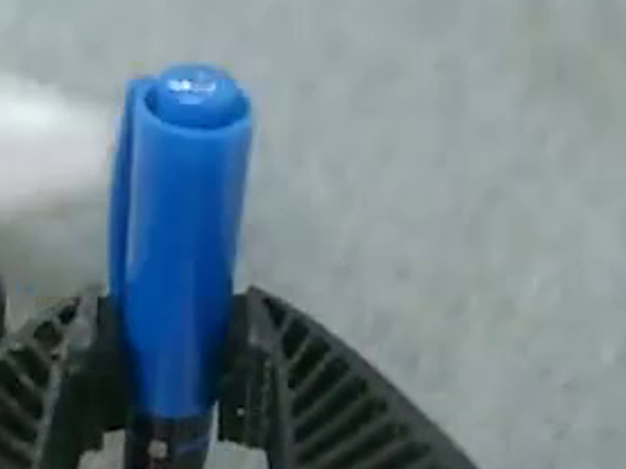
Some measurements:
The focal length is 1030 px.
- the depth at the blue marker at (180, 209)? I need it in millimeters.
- 120 mm
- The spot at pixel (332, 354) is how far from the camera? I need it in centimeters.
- 11.9 cm
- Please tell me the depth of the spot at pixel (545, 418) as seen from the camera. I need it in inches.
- 15.6 in
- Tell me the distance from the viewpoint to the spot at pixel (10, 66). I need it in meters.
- 0.386 m
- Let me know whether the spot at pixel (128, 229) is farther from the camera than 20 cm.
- No
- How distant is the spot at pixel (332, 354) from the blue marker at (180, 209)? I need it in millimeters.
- 24 mm
